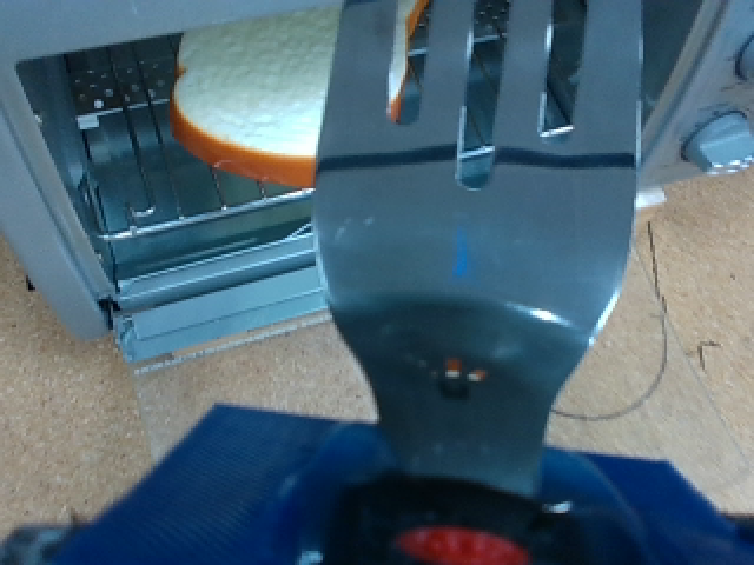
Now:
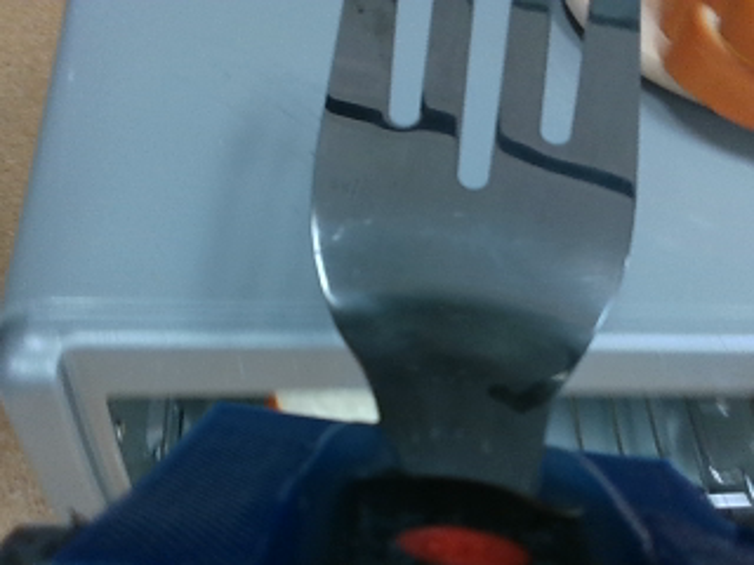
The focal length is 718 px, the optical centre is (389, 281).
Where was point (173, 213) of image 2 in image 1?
out of view
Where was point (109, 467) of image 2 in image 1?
[41, 162]
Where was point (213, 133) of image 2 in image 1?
out of view
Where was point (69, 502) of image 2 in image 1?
[13, 210]
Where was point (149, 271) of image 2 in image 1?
out of view
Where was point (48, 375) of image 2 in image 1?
out of view
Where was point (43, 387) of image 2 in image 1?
out of view
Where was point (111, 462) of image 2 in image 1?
[42, 155]
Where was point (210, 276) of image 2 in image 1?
out of view
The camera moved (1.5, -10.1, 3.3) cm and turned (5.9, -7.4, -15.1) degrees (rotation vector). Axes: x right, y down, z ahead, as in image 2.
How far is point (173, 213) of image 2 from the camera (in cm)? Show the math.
Match in image 1: out of view, so can't triangulate
Estimated depth ≈ 21.8 cm
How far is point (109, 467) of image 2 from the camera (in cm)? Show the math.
Match in image 1: (41, 162)
Lens distortion: small
Without the rotation = (41, 162) rotated by (-5.9, 7.4, 15.1) degrees = (183, 171)
Disparity in y = 171 - 467 = -296 px
Pixels from centre = 171 - 281 = -110 px
Depth = (focal length · move down - pixels from centre · move ahead) / disparity = (718 · (-10.1) - (-110) · 3.3) / (-296) = (-7251.8 - (-363)) / (-296) = -6888.8 / (-296) = 23.3 cm
